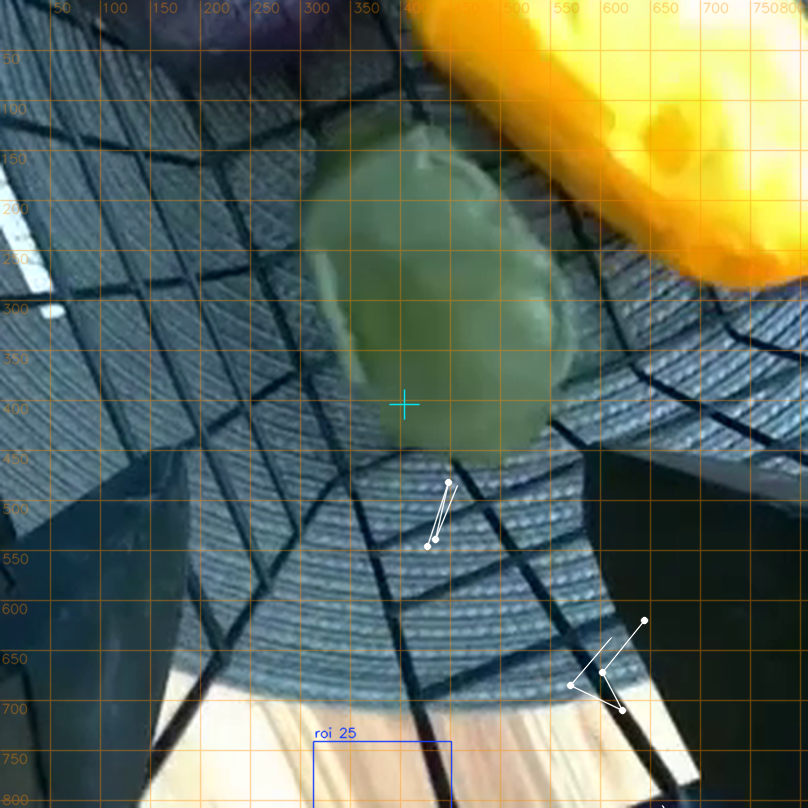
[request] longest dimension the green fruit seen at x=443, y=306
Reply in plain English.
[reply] close to 7.8 cm
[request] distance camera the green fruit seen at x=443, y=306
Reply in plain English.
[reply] 17.4 cm or so.
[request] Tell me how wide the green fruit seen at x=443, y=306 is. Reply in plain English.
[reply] Something like 4.6 cm.
